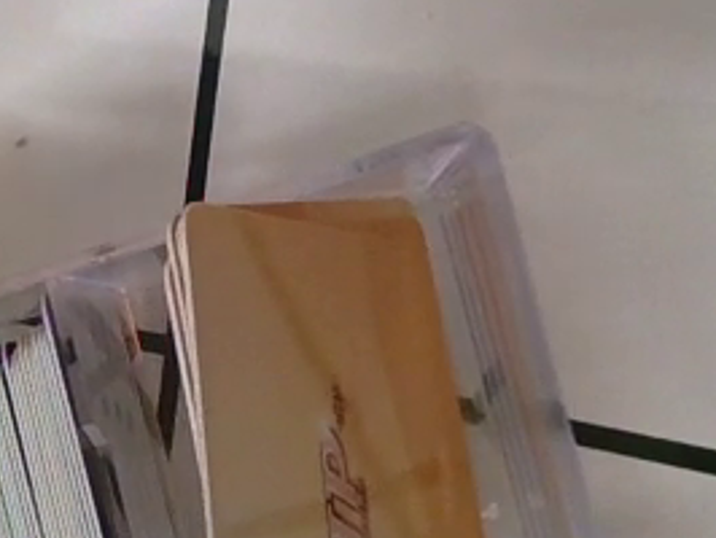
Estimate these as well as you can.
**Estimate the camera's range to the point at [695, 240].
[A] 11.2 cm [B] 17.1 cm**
[B]

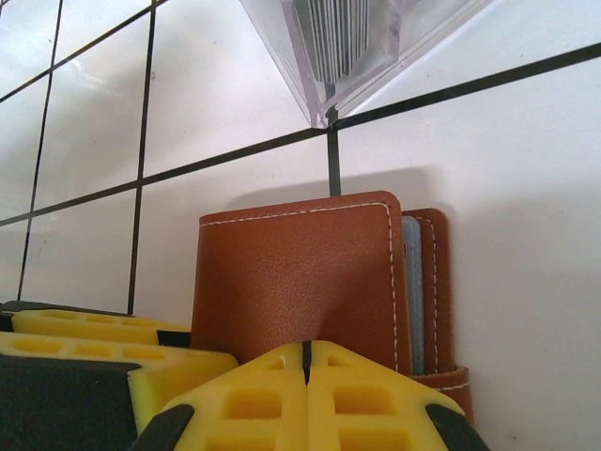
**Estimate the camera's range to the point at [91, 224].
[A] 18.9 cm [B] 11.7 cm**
[A]

